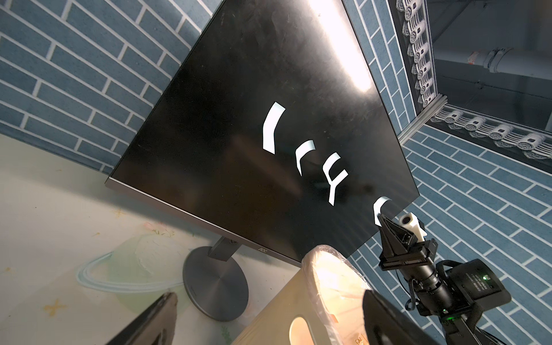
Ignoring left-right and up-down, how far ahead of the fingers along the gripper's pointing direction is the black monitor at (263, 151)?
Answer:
23.2 centimetres
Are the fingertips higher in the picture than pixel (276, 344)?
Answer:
yes
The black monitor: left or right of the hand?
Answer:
left
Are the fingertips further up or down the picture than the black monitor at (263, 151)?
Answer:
down
